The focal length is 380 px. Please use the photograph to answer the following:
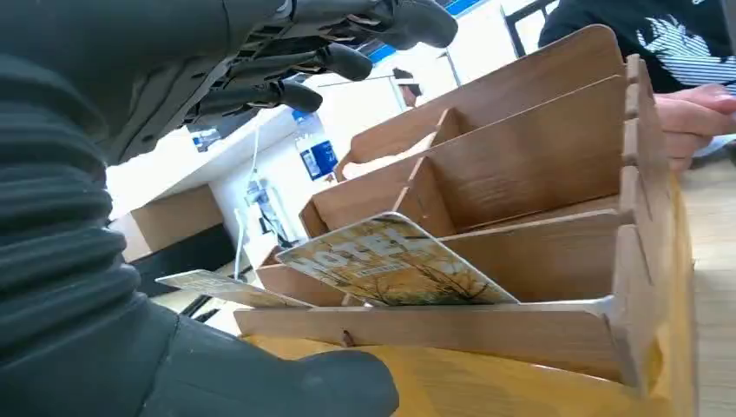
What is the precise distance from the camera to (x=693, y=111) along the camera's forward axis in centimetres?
25.3

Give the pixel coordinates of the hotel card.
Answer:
(391, 266)

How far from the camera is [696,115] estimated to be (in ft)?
0.832
